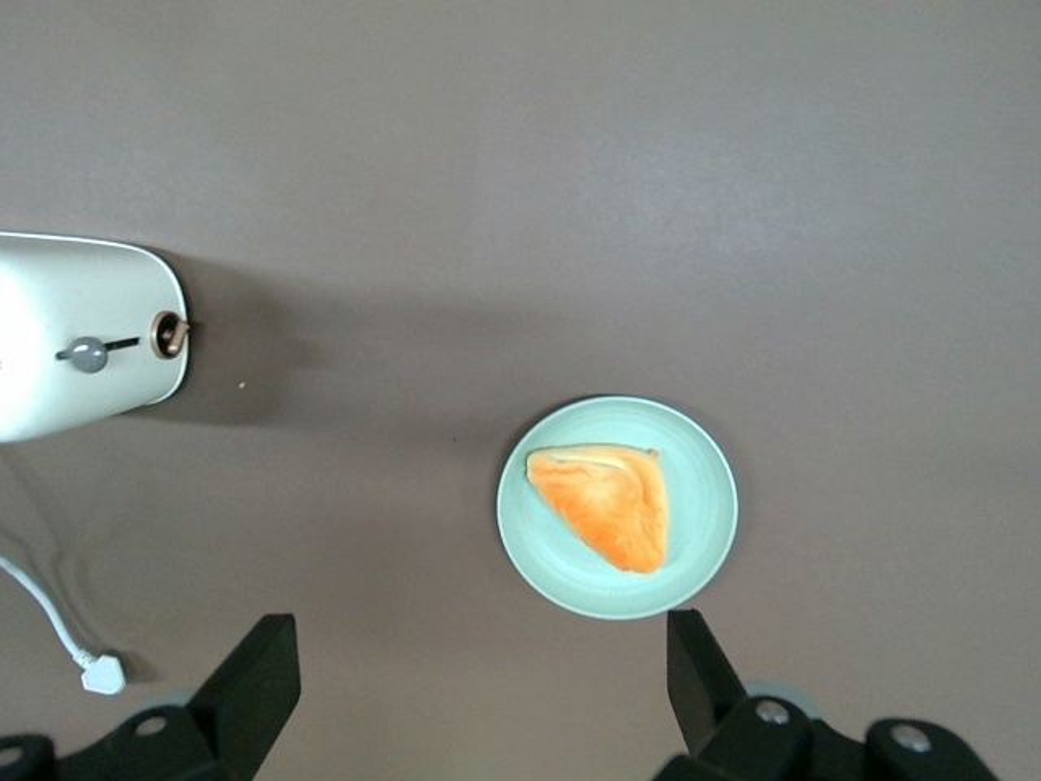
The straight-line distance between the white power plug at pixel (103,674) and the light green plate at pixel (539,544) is 44.9 cm.
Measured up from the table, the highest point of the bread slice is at 4.5 cm.
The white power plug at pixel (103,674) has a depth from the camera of 60.4 cm.
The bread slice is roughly 9.6 cm across.
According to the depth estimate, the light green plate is 54.9 cm from the camera.
